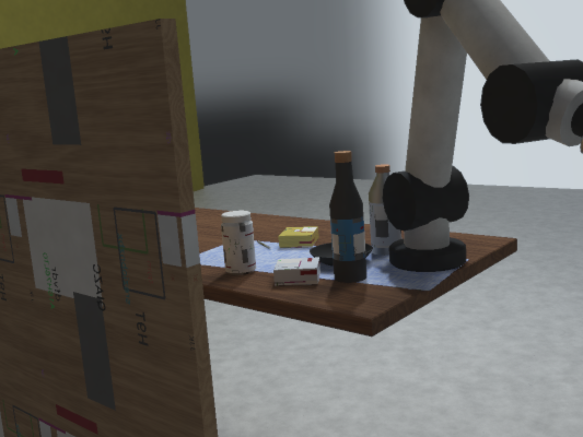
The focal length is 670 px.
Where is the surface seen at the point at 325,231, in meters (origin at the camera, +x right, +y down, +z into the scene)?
(0.082, 0.030, 1.627)

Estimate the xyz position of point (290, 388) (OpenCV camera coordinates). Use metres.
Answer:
(-0.004, 0.574, 2.291)

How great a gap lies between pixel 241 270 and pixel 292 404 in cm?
101.5

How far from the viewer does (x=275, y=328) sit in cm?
285.3

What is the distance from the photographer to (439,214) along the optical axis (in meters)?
1.23

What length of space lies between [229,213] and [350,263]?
0.27 m

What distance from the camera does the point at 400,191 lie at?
1.24m

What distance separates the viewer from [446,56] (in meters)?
1.12

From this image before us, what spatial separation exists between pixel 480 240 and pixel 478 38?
0.55 meters

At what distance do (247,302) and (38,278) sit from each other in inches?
14.95

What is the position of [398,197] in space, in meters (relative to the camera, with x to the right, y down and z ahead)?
(0.198, -0.039, 1.247)

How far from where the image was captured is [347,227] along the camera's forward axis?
3.887 feet

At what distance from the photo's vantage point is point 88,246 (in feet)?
2.75

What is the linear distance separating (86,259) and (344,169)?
501 mm

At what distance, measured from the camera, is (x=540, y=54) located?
0.95m

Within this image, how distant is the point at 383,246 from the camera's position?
136.4cm

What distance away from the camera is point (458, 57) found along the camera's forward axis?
1128 millimetres
